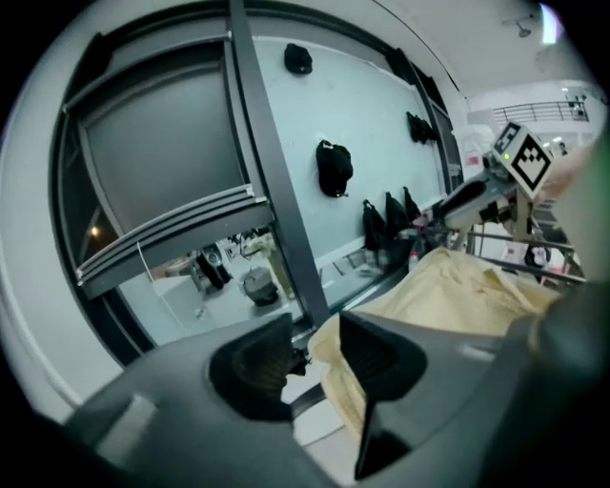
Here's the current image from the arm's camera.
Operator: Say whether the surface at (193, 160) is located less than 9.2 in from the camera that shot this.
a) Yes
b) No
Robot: b
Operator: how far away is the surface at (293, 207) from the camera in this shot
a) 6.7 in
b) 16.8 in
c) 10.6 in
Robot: b
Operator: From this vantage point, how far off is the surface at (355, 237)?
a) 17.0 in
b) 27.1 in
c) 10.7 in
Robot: b
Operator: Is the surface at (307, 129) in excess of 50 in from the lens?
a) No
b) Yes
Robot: a
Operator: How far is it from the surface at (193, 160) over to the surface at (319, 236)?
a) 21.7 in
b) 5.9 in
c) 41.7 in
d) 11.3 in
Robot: a
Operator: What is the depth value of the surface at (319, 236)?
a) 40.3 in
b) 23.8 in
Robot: b
